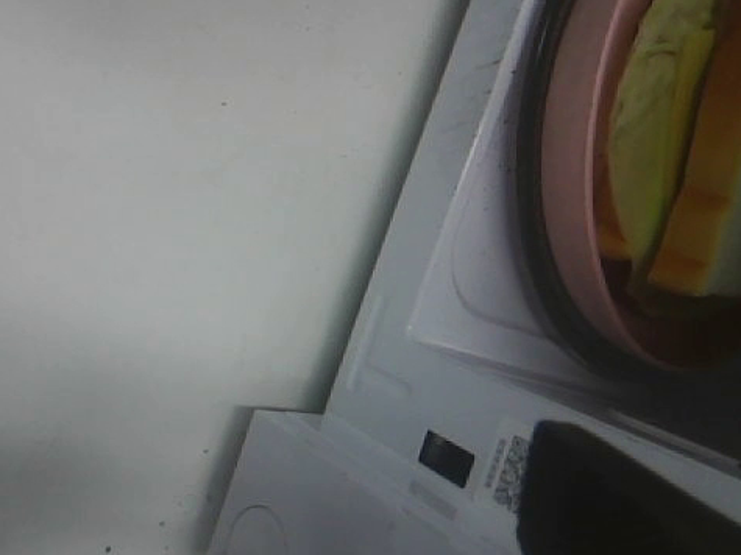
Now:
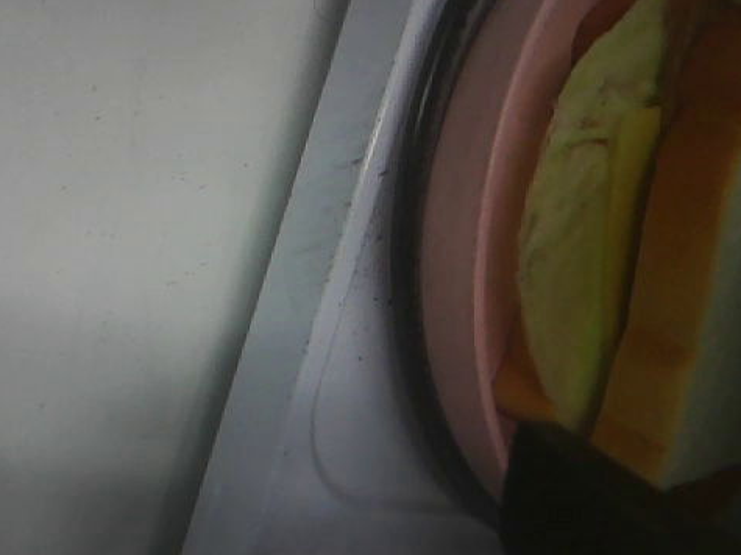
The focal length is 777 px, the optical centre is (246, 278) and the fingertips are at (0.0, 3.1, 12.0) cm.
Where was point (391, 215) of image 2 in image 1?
[517, 103]
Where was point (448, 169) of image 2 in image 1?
[570, 59]
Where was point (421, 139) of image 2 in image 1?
[544, 48]
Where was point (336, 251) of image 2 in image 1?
[478, 124]
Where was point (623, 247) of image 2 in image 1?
[683, 132]
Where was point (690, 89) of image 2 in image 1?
[737, 18]
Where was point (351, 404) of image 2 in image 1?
[478, 244]
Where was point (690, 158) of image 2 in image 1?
[736, 65]
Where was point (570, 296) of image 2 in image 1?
[644, 166]
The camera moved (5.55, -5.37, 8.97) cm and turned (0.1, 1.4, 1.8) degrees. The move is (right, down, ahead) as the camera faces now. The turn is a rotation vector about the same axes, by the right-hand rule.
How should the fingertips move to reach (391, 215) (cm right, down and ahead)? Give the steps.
Match in image 1: (517, 103)
Lens distortion: small
Without the rotation = (517, 103) rotated by (-0.1, -1.4, -1.8) degrees = (490, 98)
Parallax in y = 98 - 215 = -117 px
Pixels from centre = 98 - 278 = -180 px
Depth = (focal length × move down - pixels from centre × move ahead) / parallax = (777 × (-5.37) - (-180) × 8.97) / (-117) = (-4172.49 - (-1614.6)) / (-117) = -2557.89 / (-117) = 21.9 cm
Right of the camera = (x - centre x) × depth / focal length = (391 - 246) × 21.9 / 777 = 4.1 cm
Down from the camera = (y - centre y) × depth / focal length = (215 - 278) × 21.9 / 777 = -1.8 cm
Offset = (right, down, depth) - fingertips = (4.1, -1.8, 21.9) - (0.0, 3.1, 12.0) = (4.1, -4.9, 9.9) cm
Would closing now pinch that exact spot? no
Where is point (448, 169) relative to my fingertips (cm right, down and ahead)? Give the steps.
Match in image 1: (570, 59)
Lens distortion: small
Without the rotation = (570, 59) rotated by (-0.1, -1.4, -1.8) degrees = (541, 53)
Parallax in y = 53 - 169 = -116 px
Pixels from centre = 53 - 278 = -225 px
Depth = (focal length × move down - pixels from centre × move ahead) / parallax = (777 × (-5.37) - (-225) × 8.97) / (-116) = (-4172.49 - (-2018.25)) / (-116) = -2154.24 / (-116) = 18.6 cm
Right of the camera = (x - centre x) × depth / focal length = (448 - 246) × 18.6 / 777 = 4.8 cm
Down from the camera = (y - centre y) × depth / focal length = (169 - 278) × 18.6 / 777 = -2.6 cm
Offset = (right, down, depth) - fingertips = (4.8, -2.6, 18.6) - (0.0, 3.1, 12.0) = (4.8, -5.7, 6.6) cm
Would closing now pinch that exact spot? no
